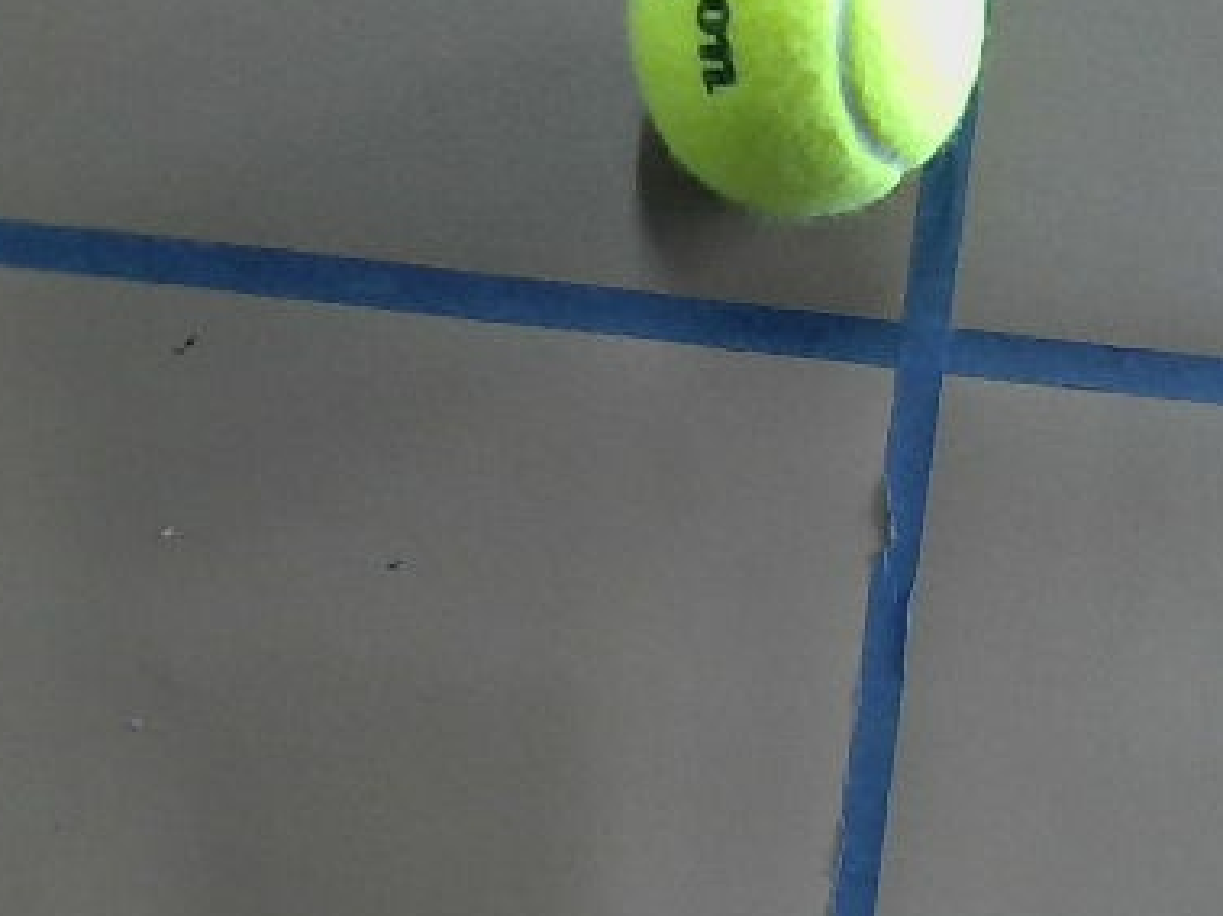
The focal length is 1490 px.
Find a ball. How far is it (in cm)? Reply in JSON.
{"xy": [811, 37], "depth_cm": 25.4}
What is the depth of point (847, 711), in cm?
32.9
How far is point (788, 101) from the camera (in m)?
0.26
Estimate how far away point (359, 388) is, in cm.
32.4
